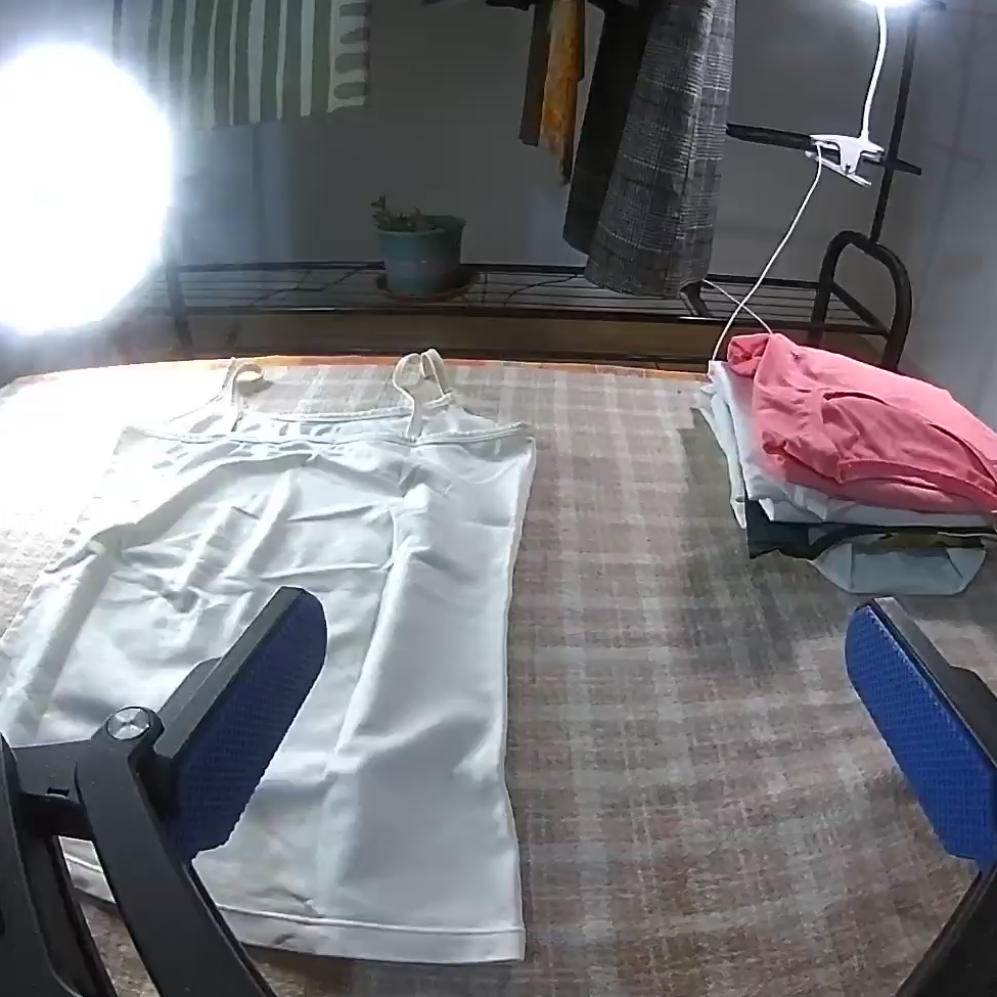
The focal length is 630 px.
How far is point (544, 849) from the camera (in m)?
0.24
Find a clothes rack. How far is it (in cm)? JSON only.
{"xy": [264, 292], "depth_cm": 107.6}
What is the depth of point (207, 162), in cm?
139.6
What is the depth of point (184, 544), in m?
0.38
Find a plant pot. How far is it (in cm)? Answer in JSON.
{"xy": [422, 260], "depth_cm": 102.0}
